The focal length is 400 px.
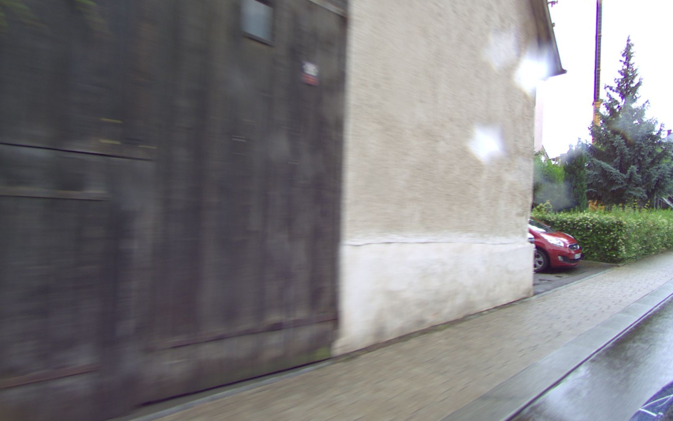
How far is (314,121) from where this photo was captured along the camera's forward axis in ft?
12.5

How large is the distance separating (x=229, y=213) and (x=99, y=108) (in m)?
1.17

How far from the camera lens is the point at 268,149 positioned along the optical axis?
3.49 m

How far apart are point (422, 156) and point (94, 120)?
352 centimetres

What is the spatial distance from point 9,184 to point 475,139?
17.2 feet

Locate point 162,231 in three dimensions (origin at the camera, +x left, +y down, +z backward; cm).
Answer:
(129, 15, -292)

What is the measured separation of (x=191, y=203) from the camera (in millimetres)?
3077

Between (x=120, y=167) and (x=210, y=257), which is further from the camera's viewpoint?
(x=210, y=257)

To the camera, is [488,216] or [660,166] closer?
[488,216]

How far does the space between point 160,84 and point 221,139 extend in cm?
58

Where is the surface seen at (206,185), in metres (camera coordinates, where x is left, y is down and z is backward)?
(1.03, -0.19, -3.15)

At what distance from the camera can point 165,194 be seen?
2931 millimetres

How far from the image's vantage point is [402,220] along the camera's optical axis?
15.4 feet

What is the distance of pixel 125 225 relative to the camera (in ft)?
9.06

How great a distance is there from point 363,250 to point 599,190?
2555 centimetres

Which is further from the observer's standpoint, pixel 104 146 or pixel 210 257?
pixel 210 257

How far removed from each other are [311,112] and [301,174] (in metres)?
0.58

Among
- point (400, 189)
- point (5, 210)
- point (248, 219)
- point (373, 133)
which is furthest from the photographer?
point (400, 189)

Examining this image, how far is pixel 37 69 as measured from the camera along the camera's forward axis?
7.90ft

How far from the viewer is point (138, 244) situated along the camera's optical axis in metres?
2.80

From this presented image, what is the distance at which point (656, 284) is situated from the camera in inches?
335

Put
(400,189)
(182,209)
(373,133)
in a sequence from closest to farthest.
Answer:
(182,209) < (373,133) < (400,189)

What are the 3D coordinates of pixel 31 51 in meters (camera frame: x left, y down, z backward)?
(1.82, -0.92, -2.37)
